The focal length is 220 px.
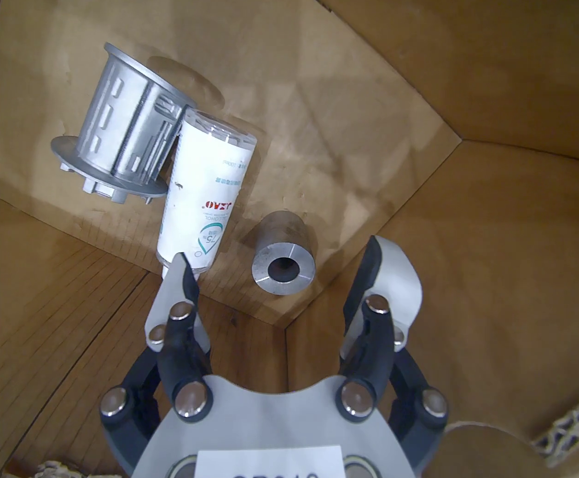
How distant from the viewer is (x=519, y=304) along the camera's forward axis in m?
0.08

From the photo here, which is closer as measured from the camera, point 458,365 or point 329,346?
point 458,365

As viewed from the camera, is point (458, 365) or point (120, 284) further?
point (120, 284)

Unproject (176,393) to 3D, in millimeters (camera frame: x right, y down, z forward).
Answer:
(-31, 43, 60)

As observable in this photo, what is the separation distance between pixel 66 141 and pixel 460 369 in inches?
8.35

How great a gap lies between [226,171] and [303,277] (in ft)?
0.24

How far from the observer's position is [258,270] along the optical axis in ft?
0.44

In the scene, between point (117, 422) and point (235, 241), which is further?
point (235, 241)

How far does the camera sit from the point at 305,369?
0.18 m

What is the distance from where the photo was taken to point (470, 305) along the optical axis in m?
0.10

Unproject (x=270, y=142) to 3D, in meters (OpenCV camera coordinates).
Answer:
(-0.012, -0.061, 0.142)

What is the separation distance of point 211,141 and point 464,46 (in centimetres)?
11.0

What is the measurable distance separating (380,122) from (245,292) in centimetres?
17.0

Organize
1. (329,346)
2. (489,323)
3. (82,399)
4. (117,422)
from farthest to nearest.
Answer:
(329,346) > (82,399) > (489,323) > (117,422)

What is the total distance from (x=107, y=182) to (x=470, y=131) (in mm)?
198

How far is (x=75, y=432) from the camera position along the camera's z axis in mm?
97

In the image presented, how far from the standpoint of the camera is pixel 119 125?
9.4 cm

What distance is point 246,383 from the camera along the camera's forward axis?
16.4 cm

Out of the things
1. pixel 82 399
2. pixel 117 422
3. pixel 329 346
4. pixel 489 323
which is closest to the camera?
pixel 117 422

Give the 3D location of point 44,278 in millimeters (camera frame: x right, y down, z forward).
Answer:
(-164, 27, 137)

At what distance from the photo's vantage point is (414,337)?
0.11 metres

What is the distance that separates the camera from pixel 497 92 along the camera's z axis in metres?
0.08

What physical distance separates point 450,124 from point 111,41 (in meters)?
0.21
